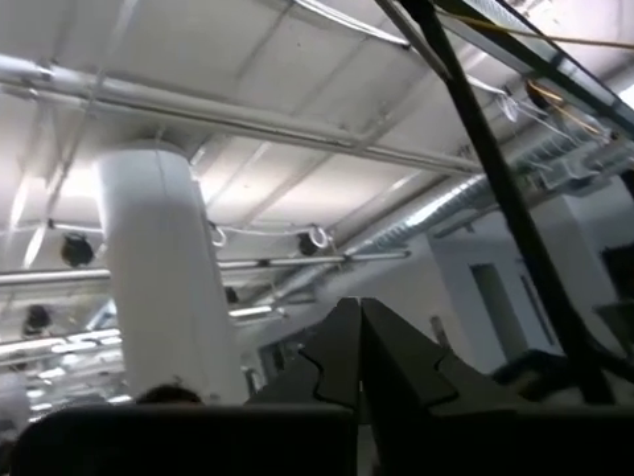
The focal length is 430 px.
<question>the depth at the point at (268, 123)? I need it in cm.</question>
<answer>approx. 310.8 cm</answer>
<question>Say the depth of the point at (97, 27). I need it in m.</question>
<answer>approx. 2.106 m</answer>
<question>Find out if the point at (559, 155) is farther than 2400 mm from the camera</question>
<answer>yes</answer>
